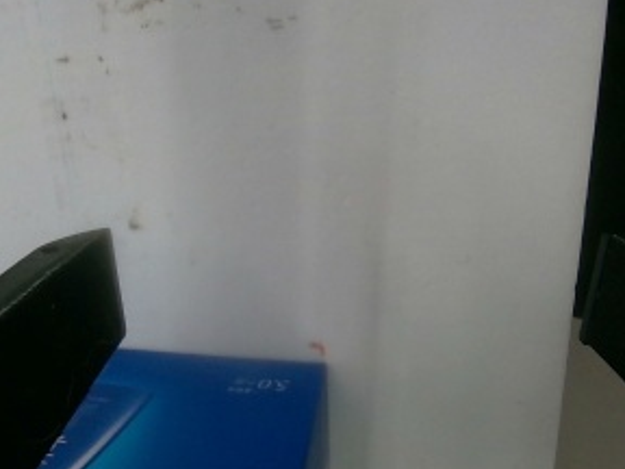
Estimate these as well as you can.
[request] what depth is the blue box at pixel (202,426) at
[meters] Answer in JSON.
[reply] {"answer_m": 0.236}
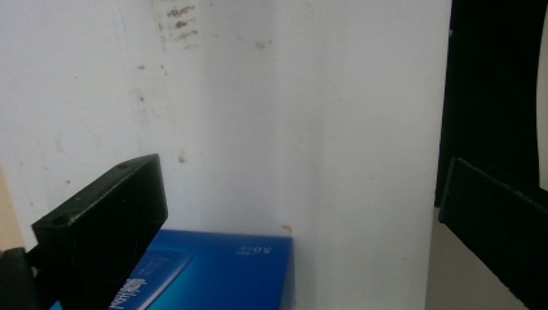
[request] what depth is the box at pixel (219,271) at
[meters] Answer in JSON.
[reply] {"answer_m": 0.251}
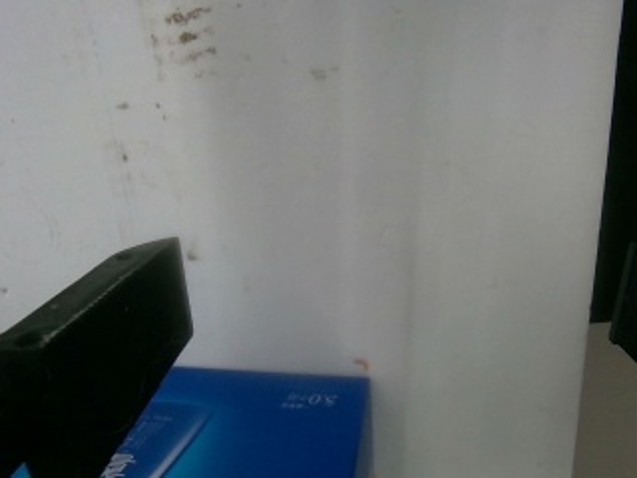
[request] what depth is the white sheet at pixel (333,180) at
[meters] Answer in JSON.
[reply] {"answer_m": 0.265}
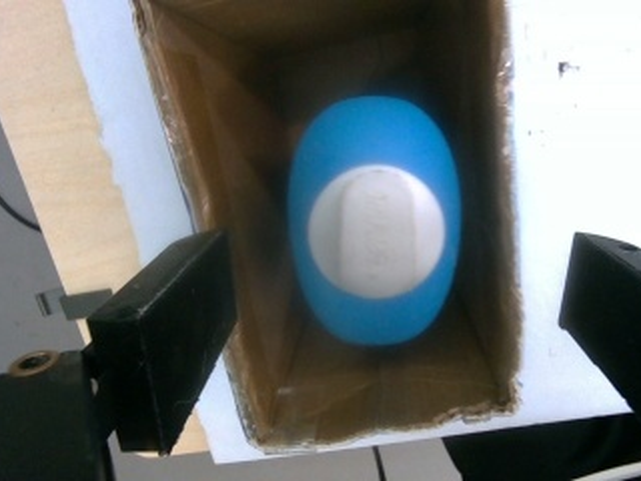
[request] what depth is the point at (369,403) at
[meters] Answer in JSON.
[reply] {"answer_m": 0.168}
